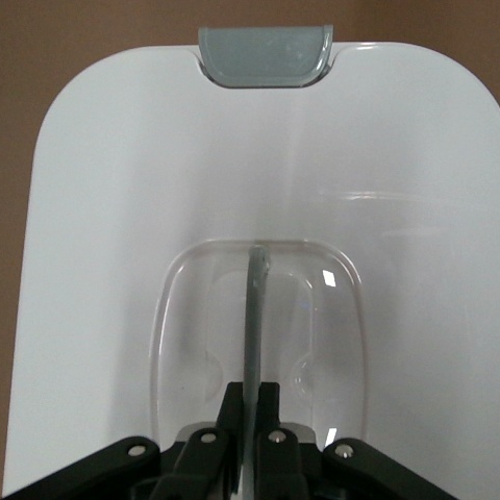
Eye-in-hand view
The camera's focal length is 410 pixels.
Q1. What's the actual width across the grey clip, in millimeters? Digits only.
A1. 26

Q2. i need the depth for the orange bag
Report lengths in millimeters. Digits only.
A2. not in the image

